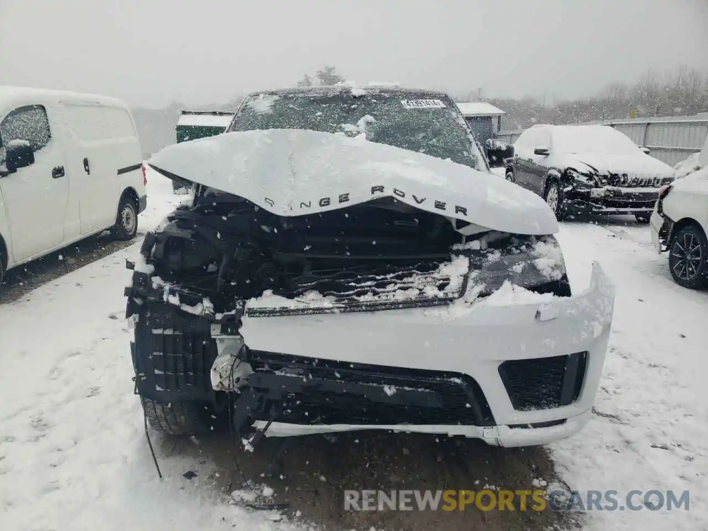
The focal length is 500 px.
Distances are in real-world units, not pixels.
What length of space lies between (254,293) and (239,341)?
0.73 feet

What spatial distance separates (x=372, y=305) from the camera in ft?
6.40

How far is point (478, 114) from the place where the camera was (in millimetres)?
24750

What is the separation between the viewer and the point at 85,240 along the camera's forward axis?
7680mm

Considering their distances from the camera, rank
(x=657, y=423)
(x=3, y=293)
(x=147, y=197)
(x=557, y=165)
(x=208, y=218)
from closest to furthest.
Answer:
(x=208, y=218) → (x=657, y=423) → (x=3, y=293) → (x=557, y=165) → (x=147, y=197)

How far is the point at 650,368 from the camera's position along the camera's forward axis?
3.58 metres

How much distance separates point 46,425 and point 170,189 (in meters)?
11.1

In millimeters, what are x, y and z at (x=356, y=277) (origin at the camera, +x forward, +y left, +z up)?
(2180, -11, -54)

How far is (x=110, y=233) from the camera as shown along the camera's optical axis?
7.71 metres

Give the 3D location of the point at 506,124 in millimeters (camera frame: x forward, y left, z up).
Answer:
(43219, -13125, 12128)

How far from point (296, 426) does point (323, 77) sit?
1460 inches

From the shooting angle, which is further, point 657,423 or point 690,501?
point 657,423

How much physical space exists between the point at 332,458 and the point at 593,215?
27.8ft

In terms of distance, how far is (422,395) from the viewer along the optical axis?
197 centimetres

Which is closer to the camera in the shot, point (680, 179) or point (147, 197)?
point (680, 179)

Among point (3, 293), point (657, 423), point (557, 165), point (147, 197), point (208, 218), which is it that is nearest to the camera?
point (208, 218)

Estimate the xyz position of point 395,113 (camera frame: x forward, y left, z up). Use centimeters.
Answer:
(371, -31, 112)

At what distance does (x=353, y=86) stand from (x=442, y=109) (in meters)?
0.72

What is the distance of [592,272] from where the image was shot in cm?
226

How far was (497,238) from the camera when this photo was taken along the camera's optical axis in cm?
244

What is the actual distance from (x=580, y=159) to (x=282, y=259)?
25.9ft

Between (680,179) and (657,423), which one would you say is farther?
(680,179)

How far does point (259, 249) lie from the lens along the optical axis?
2340 millimetres
